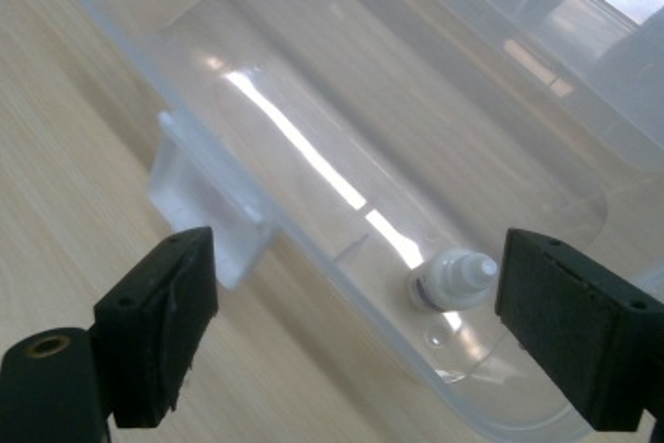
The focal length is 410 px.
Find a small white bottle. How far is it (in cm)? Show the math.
Location: (449, 283)
Edge pixels: (452, 250), (452, 309)
Size in pixels = 309 - 250 = 59 px
Physical size ≈ 2.9 cm
Distance from the camera = focal length * physical size / size in pixels = 410 * 2.9 / 59 = 20.2 cm
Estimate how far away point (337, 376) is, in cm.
23.3
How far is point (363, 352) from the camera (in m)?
0.237
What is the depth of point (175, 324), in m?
0.076
